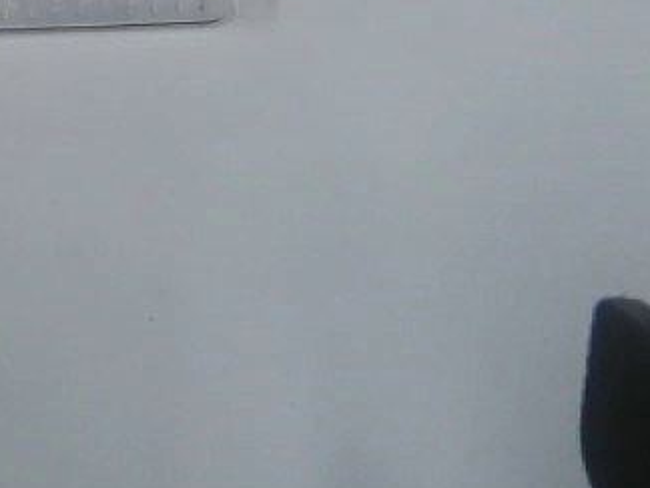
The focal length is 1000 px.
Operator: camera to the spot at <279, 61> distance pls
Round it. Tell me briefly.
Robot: Approximately 41cm.
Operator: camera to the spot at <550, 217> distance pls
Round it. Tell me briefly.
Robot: Approximately 38cm.
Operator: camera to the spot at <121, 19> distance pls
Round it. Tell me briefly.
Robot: Approximately 41cm.
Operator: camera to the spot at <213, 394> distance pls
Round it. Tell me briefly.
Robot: Approximately 35cm.
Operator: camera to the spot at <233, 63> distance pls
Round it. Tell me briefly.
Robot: Approximately 41cm.
